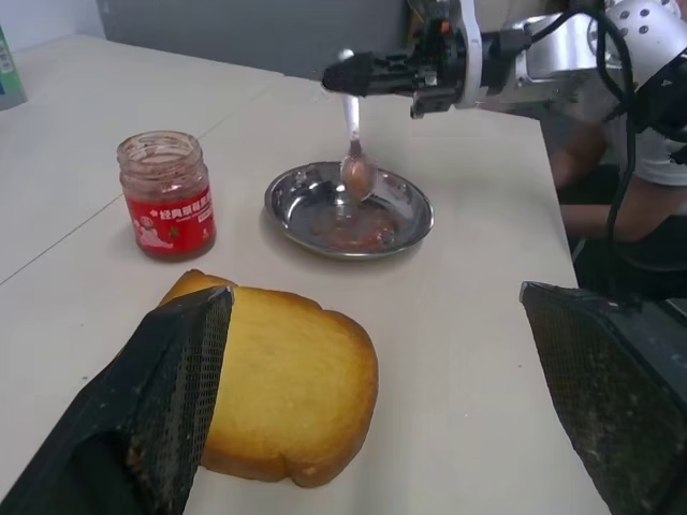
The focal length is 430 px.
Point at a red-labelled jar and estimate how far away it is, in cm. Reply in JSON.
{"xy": [163, 171], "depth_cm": 27.1}
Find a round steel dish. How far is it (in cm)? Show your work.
Position in the image: (308, 204)
Edge pixels: (265, 199), (432, 226)
Span in pixels = sqrt((432 - 265)^2 + (226 - 199)^2) = 169 px
Physical span ≈ 13.6 cm
Depth = focal length * physical span / span in pixels = 430 * 13.6 / 169 = 34.6 cm
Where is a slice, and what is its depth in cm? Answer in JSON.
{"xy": [296, 396], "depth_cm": 21.5}
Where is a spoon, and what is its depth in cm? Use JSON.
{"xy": [359, 168], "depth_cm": 37.7}
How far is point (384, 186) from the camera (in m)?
0.390
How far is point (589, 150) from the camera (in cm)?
77.5
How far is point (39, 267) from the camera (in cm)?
30.0
